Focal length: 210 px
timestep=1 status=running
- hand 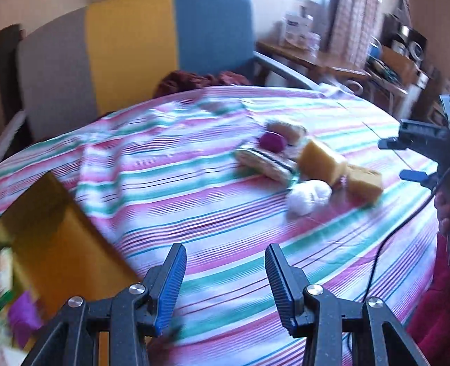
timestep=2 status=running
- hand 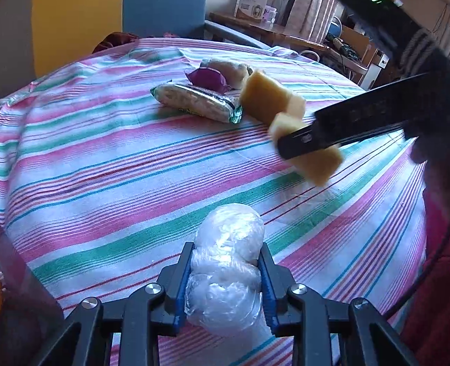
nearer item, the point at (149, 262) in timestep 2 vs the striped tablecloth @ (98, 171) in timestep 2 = the point at (149, 262) in timestep 2
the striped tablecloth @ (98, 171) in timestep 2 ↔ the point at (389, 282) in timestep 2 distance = 0.280 m
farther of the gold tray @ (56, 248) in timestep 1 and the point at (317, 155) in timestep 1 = the point at (317, 155) in timestep 1
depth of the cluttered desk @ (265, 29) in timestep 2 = 0.780 m
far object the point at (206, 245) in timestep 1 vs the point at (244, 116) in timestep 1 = the point at (244, 116) in timestep 1
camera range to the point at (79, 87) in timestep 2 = 0.237 m
